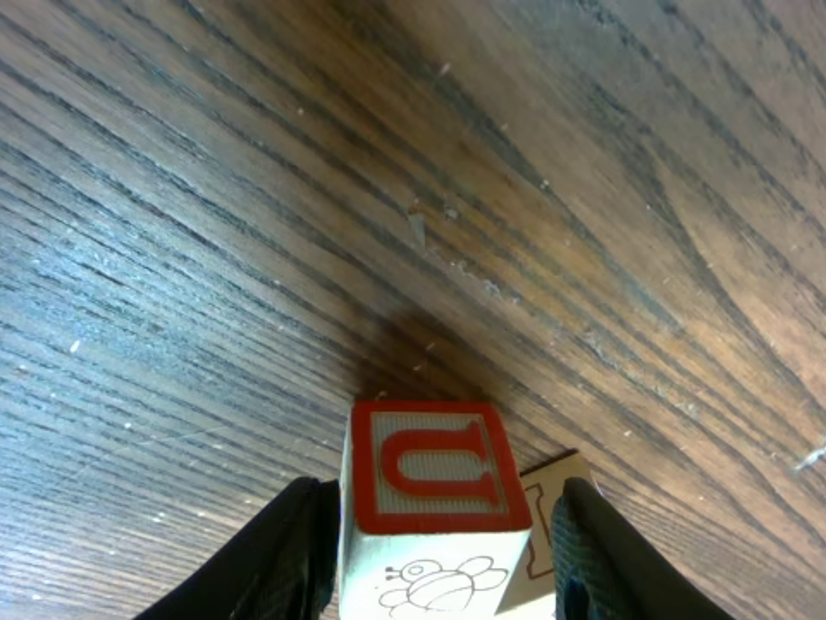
**Question:** How far are the pincers' tips from the red-faced cube at x=434, y=507?
**Answer:** about 0.007 m

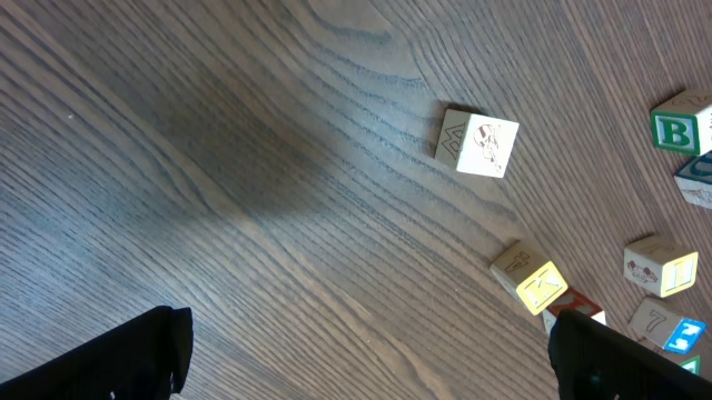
**Question:** How far are the pincers' tips from the cream cube at x=475, y=143?
**Answer:** about 0.130 m

